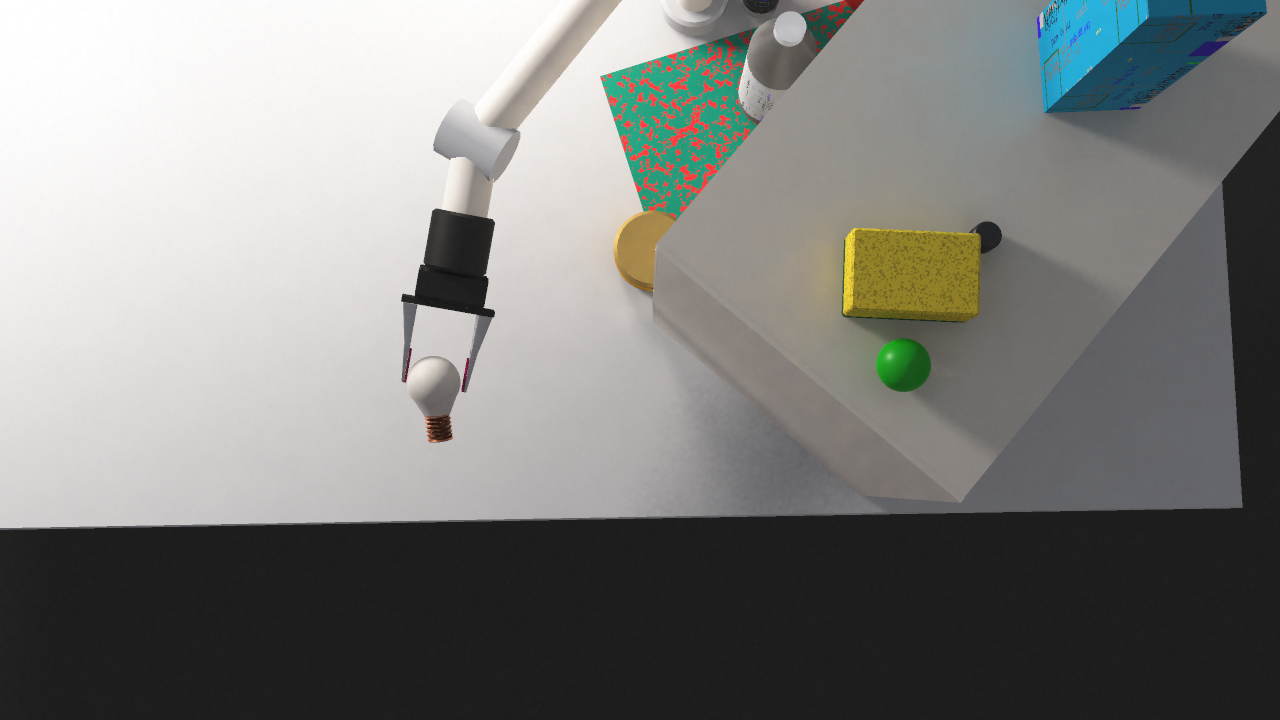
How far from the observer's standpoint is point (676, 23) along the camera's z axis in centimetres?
139.0

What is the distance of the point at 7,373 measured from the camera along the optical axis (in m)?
1.383

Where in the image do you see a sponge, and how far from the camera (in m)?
(911, 275), 0.912 m

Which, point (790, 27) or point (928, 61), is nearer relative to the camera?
point (928, 61)

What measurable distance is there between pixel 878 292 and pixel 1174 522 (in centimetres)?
152.3

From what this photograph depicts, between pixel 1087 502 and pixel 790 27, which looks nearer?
pixel 790 27

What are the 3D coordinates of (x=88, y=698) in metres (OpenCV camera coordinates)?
(-0.953, 0.585, 2.166)

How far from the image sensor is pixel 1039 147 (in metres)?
0.961

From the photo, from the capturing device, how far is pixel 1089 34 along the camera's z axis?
861 millimetres

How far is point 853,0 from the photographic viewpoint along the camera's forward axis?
4.504ft

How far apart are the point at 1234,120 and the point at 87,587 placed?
1960mm

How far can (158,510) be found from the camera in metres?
1.368

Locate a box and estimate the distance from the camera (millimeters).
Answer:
[1130,47], 818 millimeters

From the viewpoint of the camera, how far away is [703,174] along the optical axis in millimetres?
1399

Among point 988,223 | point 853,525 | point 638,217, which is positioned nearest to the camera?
point 988,223

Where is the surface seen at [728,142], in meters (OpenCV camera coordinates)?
(0.099, -0.243, 1.403)

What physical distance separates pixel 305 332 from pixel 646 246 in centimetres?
38.9

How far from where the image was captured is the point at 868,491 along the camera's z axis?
50.63 inches

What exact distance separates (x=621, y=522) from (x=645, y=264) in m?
0.923
